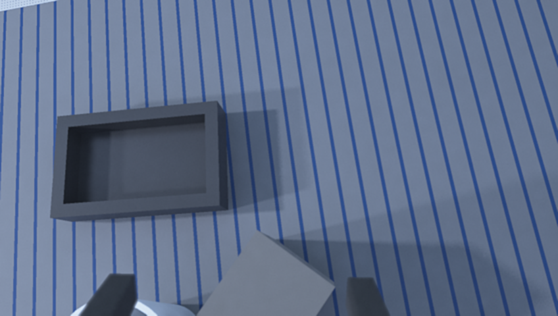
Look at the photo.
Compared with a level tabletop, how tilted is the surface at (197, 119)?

89°

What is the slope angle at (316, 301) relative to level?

0°

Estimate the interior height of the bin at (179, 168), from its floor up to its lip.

0.7 in

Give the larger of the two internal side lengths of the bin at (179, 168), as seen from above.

3.8 in

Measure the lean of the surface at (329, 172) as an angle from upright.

90°

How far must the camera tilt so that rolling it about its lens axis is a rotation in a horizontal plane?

15°

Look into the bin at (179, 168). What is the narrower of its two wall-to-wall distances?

2.1 in

